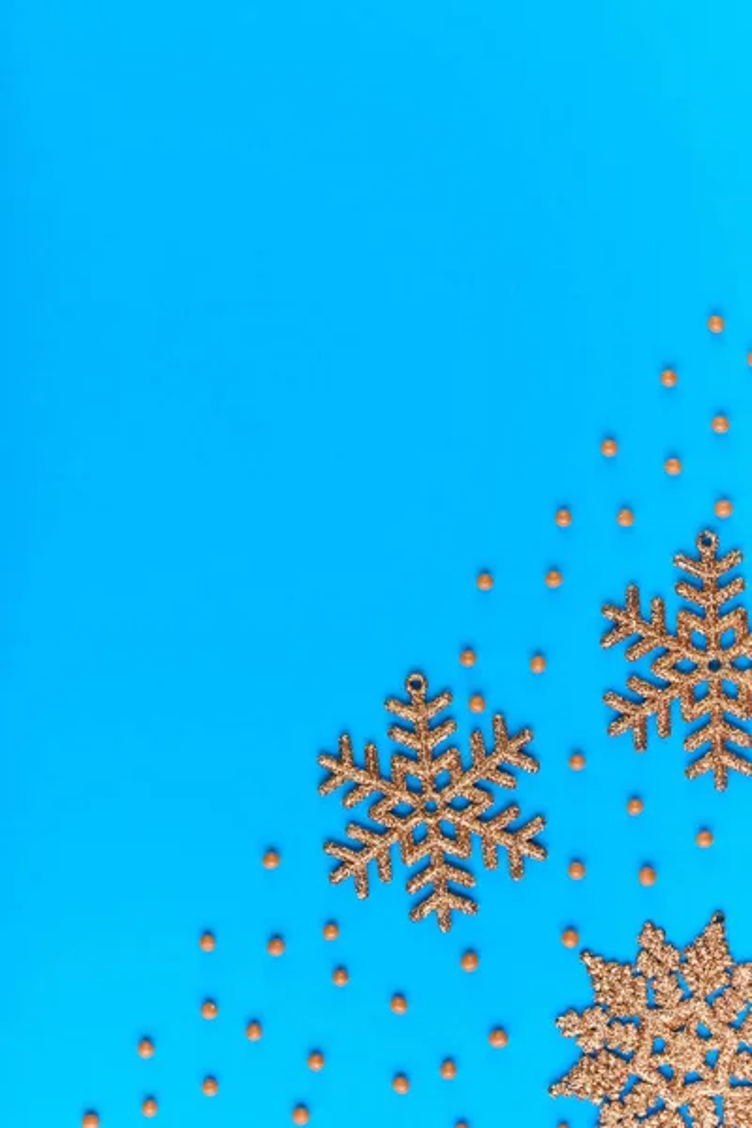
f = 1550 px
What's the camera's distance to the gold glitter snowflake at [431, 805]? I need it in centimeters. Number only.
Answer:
59.9
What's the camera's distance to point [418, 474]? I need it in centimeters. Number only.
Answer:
60.8
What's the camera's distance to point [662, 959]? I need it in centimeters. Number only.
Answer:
59.9
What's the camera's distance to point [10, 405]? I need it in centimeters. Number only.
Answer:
61.3
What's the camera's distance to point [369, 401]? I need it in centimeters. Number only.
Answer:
60.9
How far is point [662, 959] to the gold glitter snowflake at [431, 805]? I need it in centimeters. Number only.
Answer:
10.7
